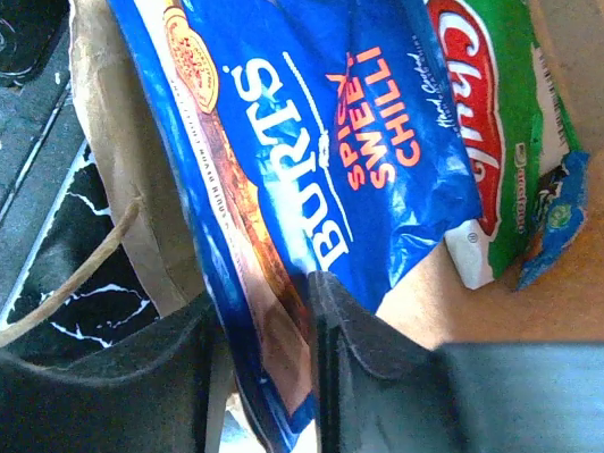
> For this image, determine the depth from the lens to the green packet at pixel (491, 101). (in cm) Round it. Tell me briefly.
It's about 27 centimeters away.
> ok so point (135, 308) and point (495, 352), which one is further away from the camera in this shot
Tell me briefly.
Point (135, 308), I'd say.
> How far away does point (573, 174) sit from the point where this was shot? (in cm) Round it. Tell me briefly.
The depth is 31 centimeters.
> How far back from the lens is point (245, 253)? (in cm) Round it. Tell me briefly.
Somewhere near 12 centimeters.
